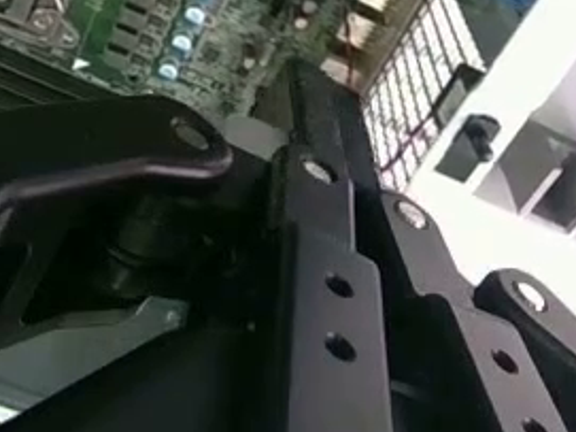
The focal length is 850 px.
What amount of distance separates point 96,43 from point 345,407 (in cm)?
30.6

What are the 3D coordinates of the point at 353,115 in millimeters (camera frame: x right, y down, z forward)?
(12, -19, 156)

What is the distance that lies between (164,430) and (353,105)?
0.316 feet

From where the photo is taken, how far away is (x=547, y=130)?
395mm

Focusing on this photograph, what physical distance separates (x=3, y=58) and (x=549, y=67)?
24.9 cm

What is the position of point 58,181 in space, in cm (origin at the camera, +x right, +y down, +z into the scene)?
(-2.6, -0.4, 9.4)

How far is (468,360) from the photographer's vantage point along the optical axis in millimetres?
95

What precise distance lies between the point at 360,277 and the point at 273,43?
26.9 centimetres

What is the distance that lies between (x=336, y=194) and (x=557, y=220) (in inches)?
11.32

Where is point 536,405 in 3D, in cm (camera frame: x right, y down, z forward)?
(2.7, 2.0, 9.3)

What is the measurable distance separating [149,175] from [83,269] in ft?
0.051

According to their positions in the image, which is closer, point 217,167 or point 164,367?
point 164,367

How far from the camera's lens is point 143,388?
0.080 m

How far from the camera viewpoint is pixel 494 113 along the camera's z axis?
208 millimetres

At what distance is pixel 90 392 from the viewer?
0.255ft

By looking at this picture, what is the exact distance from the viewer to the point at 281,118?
15.0 centimetres

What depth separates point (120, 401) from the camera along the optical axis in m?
0.077

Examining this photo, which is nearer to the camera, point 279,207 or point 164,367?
point 164,367

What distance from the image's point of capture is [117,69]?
1.197 ft

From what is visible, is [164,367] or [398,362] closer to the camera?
[164,367]

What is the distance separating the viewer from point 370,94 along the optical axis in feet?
1.068
